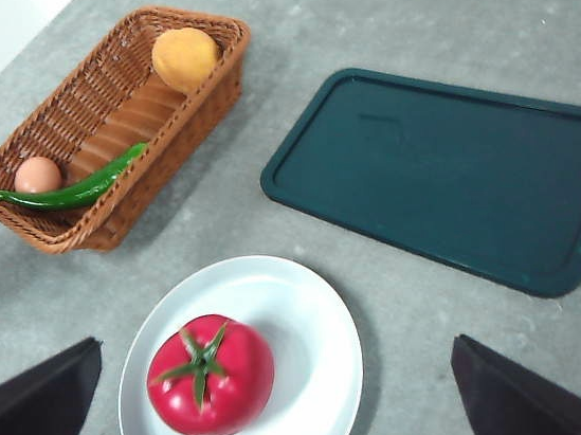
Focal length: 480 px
wrist camera vertical offset from the gripper axis to the tomato seen at (212,373)
Answer in mm. Digits only. Positive means down. Answer: +115
Along the gripper's forward direction, how far do the fingertips have left to the dark tray seen at (483,182) in mm? Digits only. Answer: 253
From the wrist camera view, how far is the green vegetable seen at (80,195) from the fingertips in mm? Digits only. Answer: 395
Please estimate how far the tomato seen at (212,373) lies ahead of the gripper tips along its pointing axis. Answer in mm. Digits only. Answer: 143
If you want to line up with the dark tray seen at (483,182), is it a left or a right move? Answer: right
